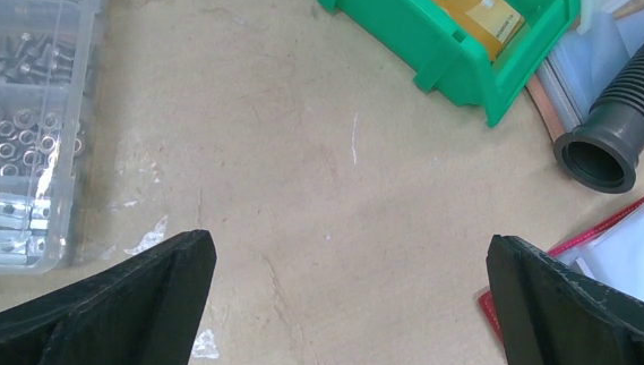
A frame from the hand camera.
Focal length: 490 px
Q1. Could you estimate how far point (452, 232) is from the camera? Tell me briefly.
A1. 0.331 m, roughly.

Q2. Guess how far point (319, 145) is from the lens. Answer in a sentence.
A2. It's 0.335 m away.

Q3. Distance of point (558, 44) from the lens? Answer in a sentence.
A3. The camera is 0.341 m from point (558, 44).

Q4. distance between point (558, 44) and point (319, 145)? Answer in a sentence.
A4. My estimate is 0.192 m.

Q5. How far back from the lens is point (338, 337)? Tell me briefly.
A5. Close to 0.313 m.

Q6. What's the depth to point (405, 168)? Tell me briefly.
A6. Looks like 0.337 m.

Q7. Depth reading at point (92, 70)? Answer in a sentence.
A7. Its depth is about 0.313 m.

Q8. What depth does the camera see point (328, 234) at? Tell me briefly.
A8. 0.325 m.

